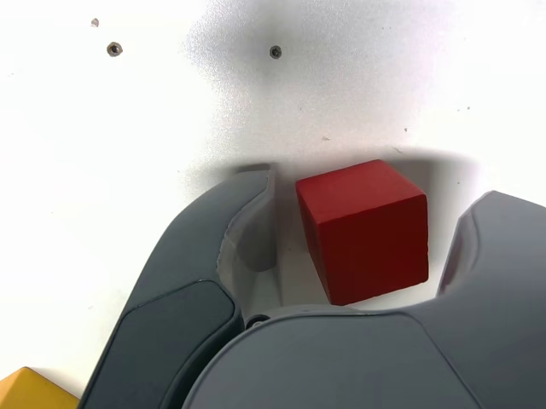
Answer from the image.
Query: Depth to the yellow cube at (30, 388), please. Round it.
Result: 7 in
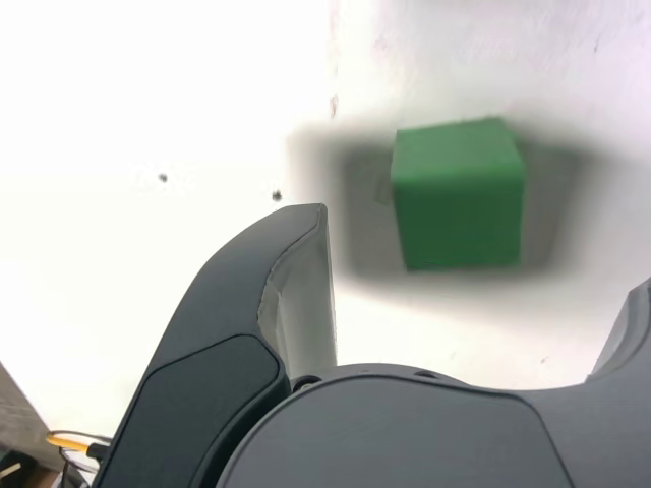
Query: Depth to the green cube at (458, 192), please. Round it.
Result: 5 in
